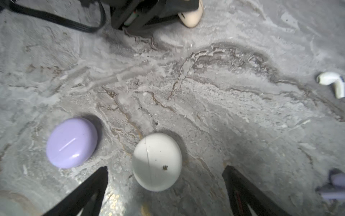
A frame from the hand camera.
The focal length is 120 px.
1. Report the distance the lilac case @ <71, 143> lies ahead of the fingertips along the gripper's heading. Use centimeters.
3.2 centimeters
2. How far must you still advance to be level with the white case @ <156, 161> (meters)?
0.017 meters
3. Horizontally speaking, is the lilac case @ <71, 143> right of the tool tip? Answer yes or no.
No
